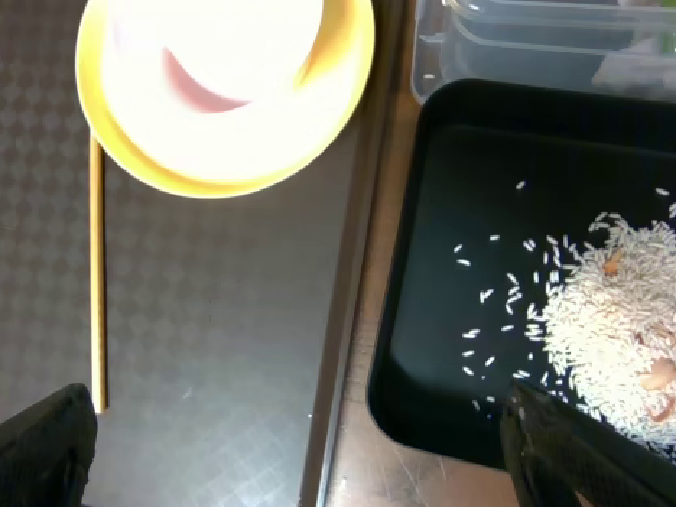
what is distance of pixel (299, 402) to the camera
Answer in inches.
11.0 inches
what is distance of pixel (517, 214) to the camera
Answer in inches.
10.9 inches
what is distance of pixel (218, 283) to the camera
Answer in inches.
11.2 inches
what is distance of pixel (455, 347) to the camera
Answer in inches.
10.8 inches
